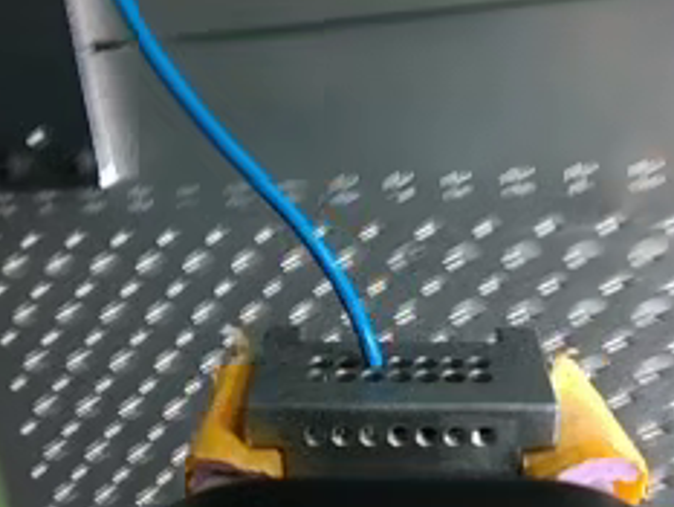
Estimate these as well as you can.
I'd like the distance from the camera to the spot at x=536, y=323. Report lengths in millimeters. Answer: 288 millimeters
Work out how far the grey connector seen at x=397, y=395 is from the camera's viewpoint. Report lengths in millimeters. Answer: 113 millimeters
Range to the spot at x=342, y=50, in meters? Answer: 0.287 meters
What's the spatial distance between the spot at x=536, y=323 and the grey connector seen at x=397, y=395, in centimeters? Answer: 18.5 centimeters
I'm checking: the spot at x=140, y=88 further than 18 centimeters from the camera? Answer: Yes
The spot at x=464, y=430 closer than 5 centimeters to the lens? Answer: No
